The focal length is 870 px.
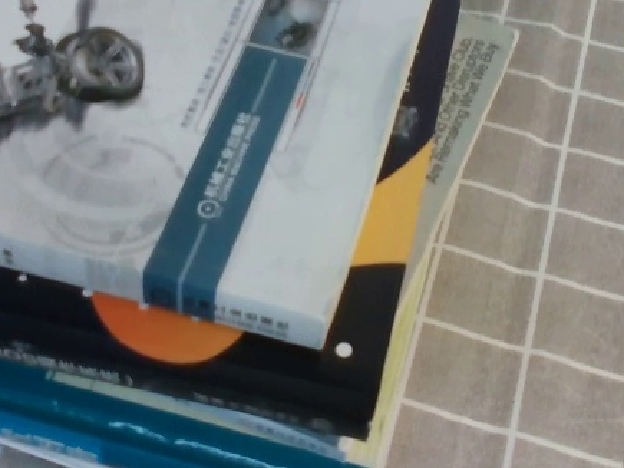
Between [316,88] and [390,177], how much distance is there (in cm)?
3.7

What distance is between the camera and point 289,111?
0.900ft

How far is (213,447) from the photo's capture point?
0.928 ft

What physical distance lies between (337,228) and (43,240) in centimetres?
8.2

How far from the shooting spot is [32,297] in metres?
0.252

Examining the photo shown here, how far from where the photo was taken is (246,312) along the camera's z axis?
0.240 meters

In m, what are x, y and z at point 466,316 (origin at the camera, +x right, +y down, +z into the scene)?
(0.069, 0.037, 0.385)

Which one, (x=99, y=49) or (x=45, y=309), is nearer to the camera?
(x=45, y=309)

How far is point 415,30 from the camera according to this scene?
293mm

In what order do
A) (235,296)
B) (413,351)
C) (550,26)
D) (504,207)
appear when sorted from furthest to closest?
(550,26) > (504,207) > (413,351) > (235,296)

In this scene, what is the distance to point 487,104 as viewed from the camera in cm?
31.8

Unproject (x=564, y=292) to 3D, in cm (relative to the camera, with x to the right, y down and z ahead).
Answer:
(11.6, 2.7, 39.5)

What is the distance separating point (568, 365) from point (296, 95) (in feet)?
0.602

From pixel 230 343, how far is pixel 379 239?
0.057 metres

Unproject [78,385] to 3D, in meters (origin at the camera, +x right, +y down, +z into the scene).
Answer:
(-0.077, 0.050, 0.290)

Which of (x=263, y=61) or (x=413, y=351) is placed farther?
(x=413, y=351)

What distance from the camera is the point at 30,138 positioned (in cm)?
26.3

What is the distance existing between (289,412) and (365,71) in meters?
0.113

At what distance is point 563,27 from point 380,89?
24.3cm

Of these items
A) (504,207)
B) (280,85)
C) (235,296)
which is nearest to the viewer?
(235,296)

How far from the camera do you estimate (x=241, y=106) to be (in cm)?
27.4

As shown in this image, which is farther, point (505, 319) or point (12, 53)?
point (505, 319)

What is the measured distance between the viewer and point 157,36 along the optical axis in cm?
28.8
